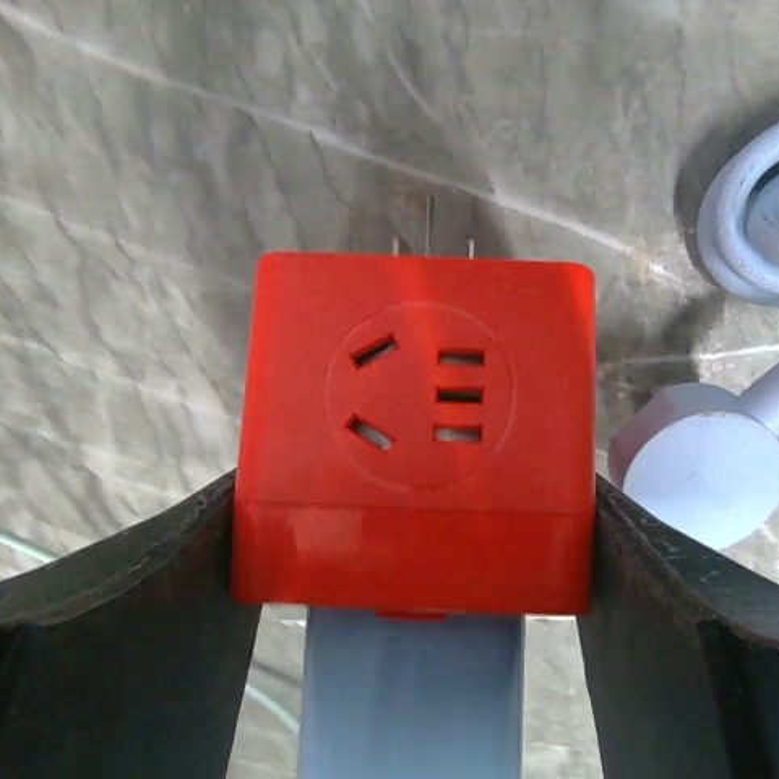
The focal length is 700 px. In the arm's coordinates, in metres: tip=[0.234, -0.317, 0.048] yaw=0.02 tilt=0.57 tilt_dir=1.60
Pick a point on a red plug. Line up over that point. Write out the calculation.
Red plug: at (414, 432)
Going straight down, the gripper lands at: (422, 475)
Gap right in the picture ≈ 0.000 m
Gap up in the picture ≈ 0.022 m
Picture right, in the arm's axes = (cos(yaw), sin(yaw)) = (cos(0.02), sin(0.02)) = (1.000, 0.020)
Picture up, in the arm's axes = (-sin(yaw), cos(yaw)) = (-0.020, 1.000)
Move = gap right · picture right + gap up · picture up = 0.000 · (1.000, 0.020) + 0.022 · (-0.020, 1.000) = (0.000, 0.022) m
Goal = tip + move = (0.234, -0.317) + (0.000, 0.022) = (0.234, -0.295) m
Length of the move = √(0.000² + 0.022²) = 0.022 m
Lined up already (within 0.02 m)? 0.022 ≥ 0.02, so no
